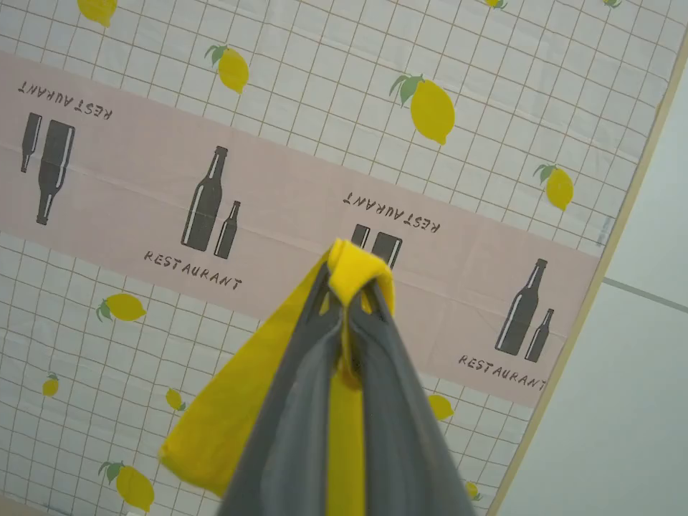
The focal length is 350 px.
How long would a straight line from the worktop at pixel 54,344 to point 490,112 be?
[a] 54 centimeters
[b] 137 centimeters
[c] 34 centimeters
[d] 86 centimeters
[d]
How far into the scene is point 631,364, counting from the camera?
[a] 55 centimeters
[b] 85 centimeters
[b]
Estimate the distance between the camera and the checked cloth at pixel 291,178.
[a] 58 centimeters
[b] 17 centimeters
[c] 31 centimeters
[a]
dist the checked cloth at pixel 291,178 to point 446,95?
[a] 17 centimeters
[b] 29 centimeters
[b]
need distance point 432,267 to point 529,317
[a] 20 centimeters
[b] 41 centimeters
[a]
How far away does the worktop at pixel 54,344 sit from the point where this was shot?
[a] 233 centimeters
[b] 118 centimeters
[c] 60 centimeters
[c]
